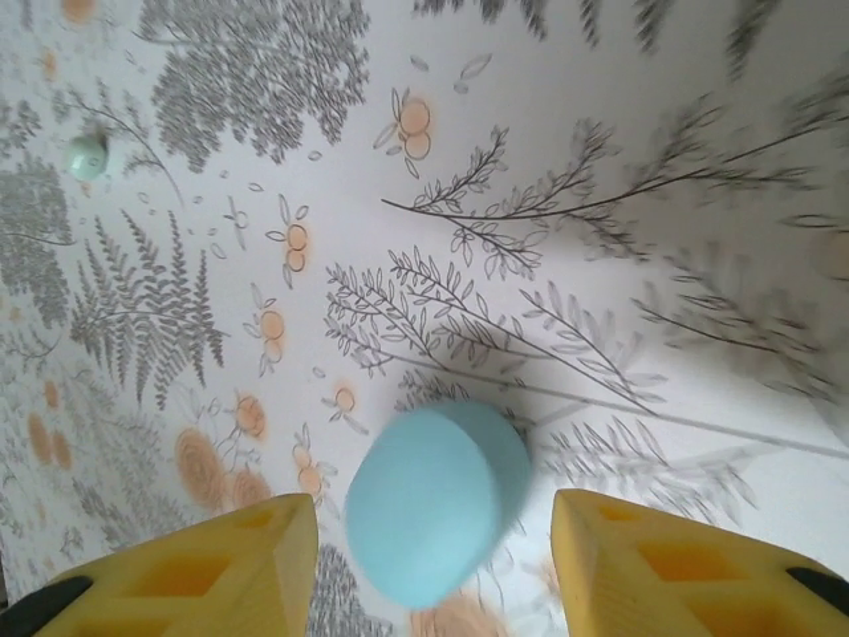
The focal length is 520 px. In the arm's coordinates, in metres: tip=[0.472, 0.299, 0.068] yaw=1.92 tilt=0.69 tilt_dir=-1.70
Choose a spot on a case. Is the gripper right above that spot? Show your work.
Case: pixel (435, 496)
Going straight down, the gripper lands at: (552, 429)
Offset right in the image ≈ -0.018 m
Offset up in the image ≈ -0.012 m
Image right, in the arm's axes = (cos(yaw), sin(yaw)) = (cos(1.92), sin(1.92)) = (-0.342, 0.940)
Image up, in the arm's axes = (-sin(yaw), cos(yaw)) = (-0.940, -0.342)
Move = offset right × image right + offset up × image up = -0.018 × (-0.342, 0.940) + (-0.012) × (-0.940, -0.342) = (0.017, -0.013) m
Target = tip + move = (0.472, 0.299) + (0.017, -0.013) = (0.489, 0.286) m
Length of the move = √(0.017² + (-0.013)²) = 0.021 m
Lined up (within 0.02 m)? 0.021 ≥ 0.02, so no
